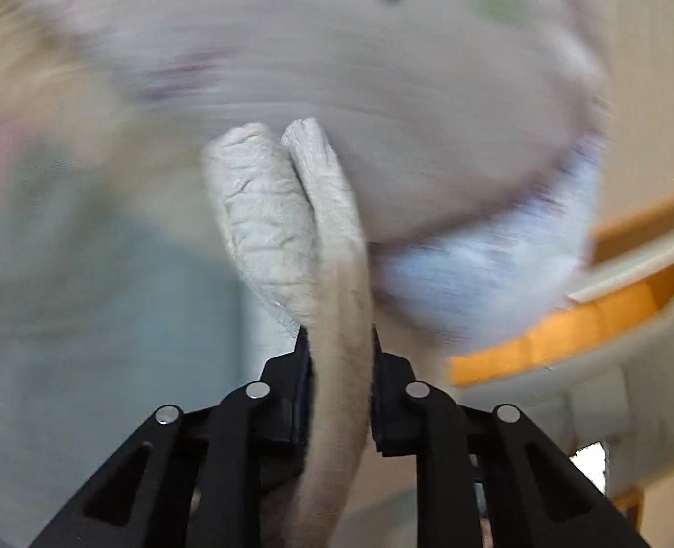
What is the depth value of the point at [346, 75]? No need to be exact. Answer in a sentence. Seen from the camera, the point at [346, 75] lies at a depth of 13 centimeters.
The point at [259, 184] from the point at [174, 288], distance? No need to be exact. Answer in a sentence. The point at [259, 184] and the point at [174, 288] are 8 centimeters apart.
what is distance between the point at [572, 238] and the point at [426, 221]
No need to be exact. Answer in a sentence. The straight-line distance between the point at [572, 238] and the point at [426, 221] is 29 centimeters.
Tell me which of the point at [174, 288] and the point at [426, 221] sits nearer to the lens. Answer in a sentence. Weighing the point at [174, 288] against the point at [426, 221] for camera distance, the nearer is the point at [174, 288].
